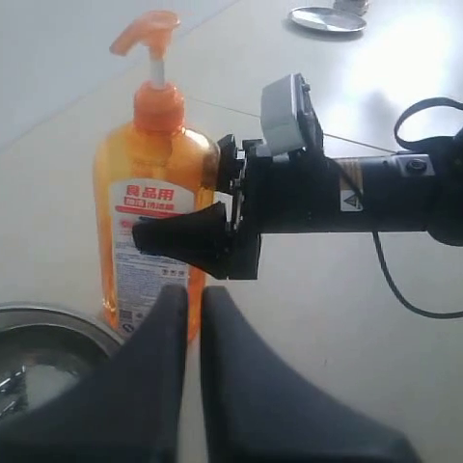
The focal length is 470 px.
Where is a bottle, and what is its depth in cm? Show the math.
Pixel: (155, 164)
Edges: (94, 168), (215, 182)
Apparent span = sqrt((215 - 94)^2 + (182 - 168)^2) = 122 px
Physical span ≈ 8.1 cm
Distance from the camera = focal length * physical span / apparent span = 470 * 8.1 / 122 = 31.2 cm
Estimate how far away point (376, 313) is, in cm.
49.1
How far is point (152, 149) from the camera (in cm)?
29.9
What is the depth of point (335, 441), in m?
0.050
